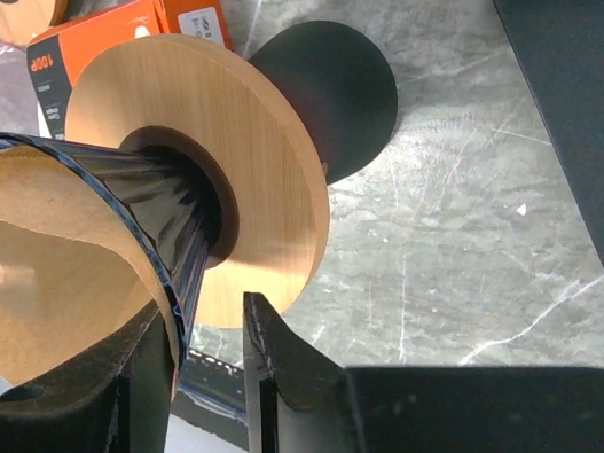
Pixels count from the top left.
> How far does the brown paper filter at pixel [4, 203] lie from the point of view of this shot? (in meters) Just the number.
0.125
> Is the brown paper filter at pixel [4, 203] sitting left or right of the fingertips?
left
